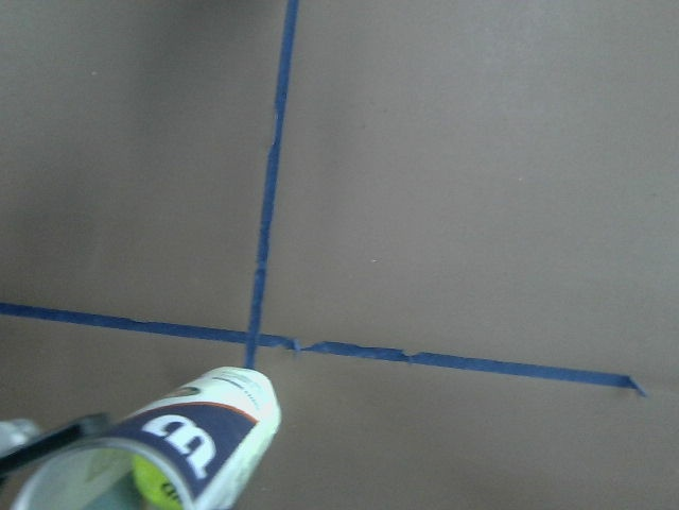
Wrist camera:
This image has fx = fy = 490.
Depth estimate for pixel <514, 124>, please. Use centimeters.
Roughly 41.0 centimeters from the viewpoint.
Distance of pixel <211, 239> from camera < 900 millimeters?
yep
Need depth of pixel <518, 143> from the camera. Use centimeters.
It's roughly 40.9 centimeters from the lens.
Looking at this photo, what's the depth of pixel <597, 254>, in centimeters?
The depth is 39.9 centimeters.
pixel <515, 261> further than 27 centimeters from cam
yep
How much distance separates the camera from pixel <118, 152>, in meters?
Its depth is about 0.428 meters.
